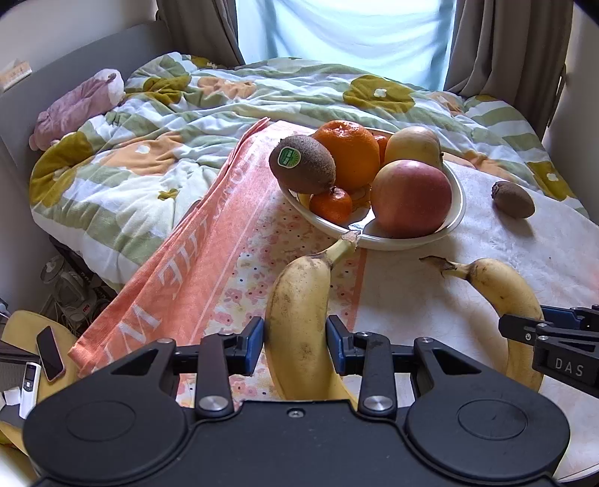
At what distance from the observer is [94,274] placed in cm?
85.2

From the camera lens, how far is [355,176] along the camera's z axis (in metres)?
0.262

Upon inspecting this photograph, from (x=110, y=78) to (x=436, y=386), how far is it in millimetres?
1153

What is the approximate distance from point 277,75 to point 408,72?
2.386 ft

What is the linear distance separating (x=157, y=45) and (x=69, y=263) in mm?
1174

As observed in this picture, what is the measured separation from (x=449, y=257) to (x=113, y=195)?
0.673 meters

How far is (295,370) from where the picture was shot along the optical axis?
0.122 metres

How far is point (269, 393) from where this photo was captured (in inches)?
6.94

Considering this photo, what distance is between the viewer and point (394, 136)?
0.860ft

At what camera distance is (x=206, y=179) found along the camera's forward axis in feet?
2.063

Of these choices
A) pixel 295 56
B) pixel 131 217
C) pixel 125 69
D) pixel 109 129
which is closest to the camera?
pixel 131 217

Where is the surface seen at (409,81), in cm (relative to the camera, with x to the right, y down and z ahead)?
(61.7, -96.9, 120.1)

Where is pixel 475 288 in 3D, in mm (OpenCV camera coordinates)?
(153, 25, 201)

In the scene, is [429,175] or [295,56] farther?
[295,56]

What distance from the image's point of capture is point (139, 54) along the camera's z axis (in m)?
0.923

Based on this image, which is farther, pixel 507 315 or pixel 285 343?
pixel 507 315

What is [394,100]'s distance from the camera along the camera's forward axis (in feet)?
2.651

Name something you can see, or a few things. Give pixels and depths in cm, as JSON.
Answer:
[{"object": "red apple", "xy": [410, 197], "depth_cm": 20.3}, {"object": "banana", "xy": [300, 318], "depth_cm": 13.3}, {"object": "kiwi", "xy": [303, 165], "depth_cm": 22.1}, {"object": "yellow apple", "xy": [412, 144], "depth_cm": 24.5}, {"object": "white bowl", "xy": [455, 221], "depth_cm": 22.5}, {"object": "small mandarin", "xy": [331, 204], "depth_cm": 23.9}]
